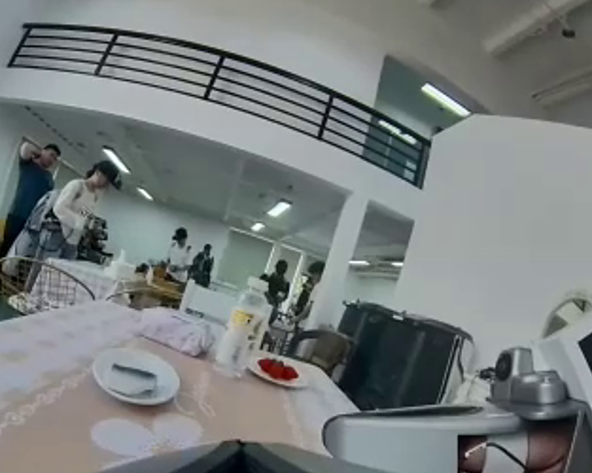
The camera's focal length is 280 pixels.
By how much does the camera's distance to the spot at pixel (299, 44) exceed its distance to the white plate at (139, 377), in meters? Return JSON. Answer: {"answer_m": 3.51}
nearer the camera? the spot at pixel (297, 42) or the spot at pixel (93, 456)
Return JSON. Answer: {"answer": "spot at pixel (93, 456)"}
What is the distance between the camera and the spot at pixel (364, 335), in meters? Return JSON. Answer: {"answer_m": 2.60}
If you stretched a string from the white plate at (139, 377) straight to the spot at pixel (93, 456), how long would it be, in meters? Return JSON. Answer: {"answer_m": 0.15}
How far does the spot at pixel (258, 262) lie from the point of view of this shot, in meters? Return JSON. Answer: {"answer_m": 5.17}
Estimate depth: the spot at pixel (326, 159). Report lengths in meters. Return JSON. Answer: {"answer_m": 3.64}
